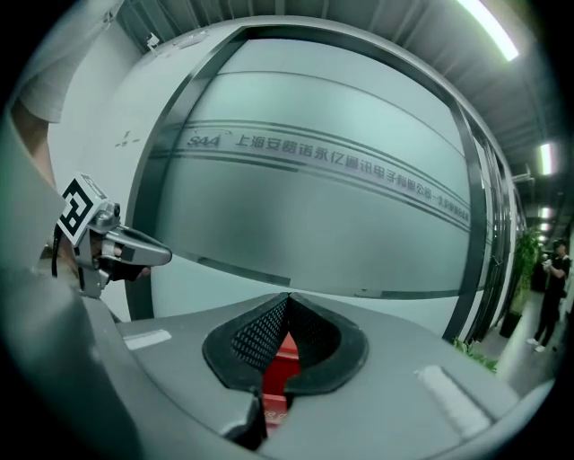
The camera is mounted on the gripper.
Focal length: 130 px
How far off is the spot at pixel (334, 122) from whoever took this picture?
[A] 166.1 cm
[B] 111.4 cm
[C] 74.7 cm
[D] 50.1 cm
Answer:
D
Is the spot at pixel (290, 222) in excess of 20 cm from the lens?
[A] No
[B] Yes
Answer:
B
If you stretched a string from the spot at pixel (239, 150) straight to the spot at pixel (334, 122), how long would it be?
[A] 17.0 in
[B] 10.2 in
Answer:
A
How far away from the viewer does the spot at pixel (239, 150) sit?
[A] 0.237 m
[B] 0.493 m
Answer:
B
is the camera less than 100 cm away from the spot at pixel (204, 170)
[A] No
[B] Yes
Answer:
B
